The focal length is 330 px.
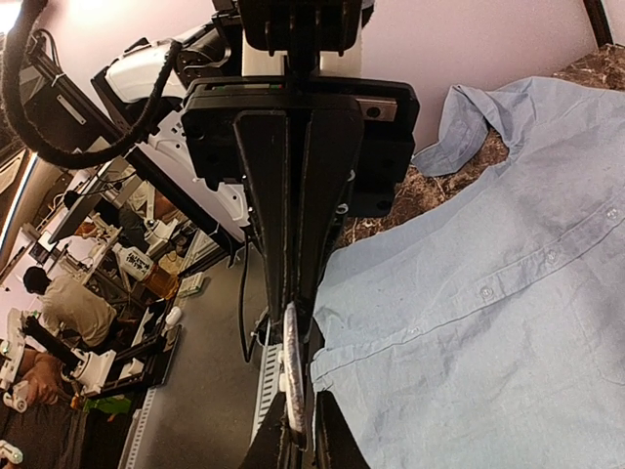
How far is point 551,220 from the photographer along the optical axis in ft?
0.969

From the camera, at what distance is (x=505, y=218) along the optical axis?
0.327 metres

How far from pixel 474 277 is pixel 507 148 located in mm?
258

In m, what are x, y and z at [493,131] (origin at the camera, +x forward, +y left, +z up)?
(0.489, -0.324, 0.176)

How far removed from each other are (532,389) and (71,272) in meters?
3.508

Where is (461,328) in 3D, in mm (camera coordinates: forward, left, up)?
(305, -161, -95)

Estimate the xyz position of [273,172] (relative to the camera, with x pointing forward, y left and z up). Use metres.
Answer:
(0.110, 0.010, 0.021)

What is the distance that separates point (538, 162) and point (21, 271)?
12.682ft

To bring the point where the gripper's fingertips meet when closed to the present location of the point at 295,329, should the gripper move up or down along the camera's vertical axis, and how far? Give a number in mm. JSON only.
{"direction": "up", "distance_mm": 25}

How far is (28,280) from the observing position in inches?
89.18

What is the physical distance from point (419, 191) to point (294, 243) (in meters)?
0.466

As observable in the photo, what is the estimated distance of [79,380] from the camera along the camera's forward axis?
0.781 meters

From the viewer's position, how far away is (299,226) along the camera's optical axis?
107mm

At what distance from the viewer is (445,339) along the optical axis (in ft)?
1.010

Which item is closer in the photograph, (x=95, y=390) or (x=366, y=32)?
(x=366, y=32)

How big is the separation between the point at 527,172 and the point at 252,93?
354mm

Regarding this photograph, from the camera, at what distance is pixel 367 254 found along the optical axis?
49.5cm

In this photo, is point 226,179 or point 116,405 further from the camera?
point 116,405

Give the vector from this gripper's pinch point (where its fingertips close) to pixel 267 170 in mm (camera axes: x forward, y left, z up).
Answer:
(16, 12, 73)

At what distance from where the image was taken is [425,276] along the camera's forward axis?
387 mm

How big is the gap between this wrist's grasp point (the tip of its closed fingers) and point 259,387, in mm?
406

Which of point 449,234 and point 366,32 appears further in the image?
point 366,32

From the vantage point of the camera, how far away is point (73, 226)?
2.658 ft

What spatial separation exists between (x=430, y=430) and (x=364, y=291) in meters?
0.201

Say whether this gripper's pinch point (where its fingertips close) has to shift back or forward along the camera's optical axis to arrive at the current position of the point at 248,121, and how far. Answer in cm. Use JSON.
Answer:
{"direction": "forward", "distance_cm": 2.1}

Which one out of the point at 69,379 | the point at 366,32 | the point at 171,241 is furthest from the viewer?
the point at 171,241

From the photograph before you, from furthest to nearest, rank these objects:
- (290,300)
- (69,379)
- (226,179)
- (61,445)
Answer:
(69,379), (61,445), (226,179), (290,300)
